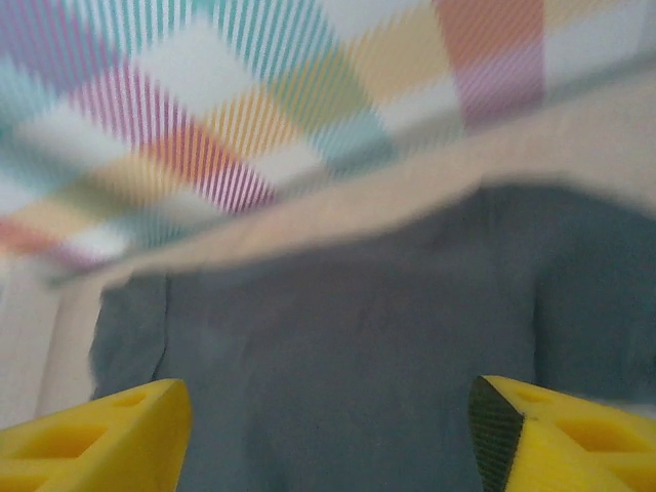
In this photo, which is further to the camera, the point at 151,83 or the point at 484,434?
the point at 151,83

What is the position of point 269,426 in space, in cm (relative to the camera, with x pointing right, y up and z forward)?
(-6.0, -19.8, 44.3)

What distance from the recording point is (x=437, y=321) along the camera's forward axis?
40.2 centimetres

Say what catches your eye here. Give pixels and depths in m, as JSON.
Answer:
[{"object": "t-shirt", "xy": [349, 349], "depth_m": 0.435}]

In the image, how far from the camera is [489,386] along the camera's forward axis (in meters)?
0.08

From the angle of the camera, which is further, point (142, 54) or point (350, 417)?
point (350, 417)

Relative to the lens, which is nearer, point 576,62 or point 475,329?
point 475,329

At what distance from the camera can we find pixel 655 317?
0.32m

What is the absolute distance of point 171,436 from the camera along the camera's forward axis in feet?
0.28

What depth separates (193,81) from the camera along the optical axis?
39.2 cm

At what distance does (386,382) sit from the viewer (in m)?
0.40

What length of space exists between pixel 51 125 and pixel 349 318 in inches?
14.98

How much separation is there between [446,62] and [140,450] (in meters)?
0.43

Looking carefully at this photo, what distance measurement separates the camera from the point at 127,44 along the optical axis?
0.35 metres

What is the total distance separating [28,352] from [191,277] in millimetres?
293

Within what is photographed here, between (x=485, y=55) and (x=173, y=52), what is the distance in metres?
0.30

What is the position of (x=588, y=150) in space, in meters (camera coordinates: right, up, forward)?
(0.263, 0.096, 0.395)

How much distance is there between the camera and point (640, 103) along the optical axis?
0.39 meters
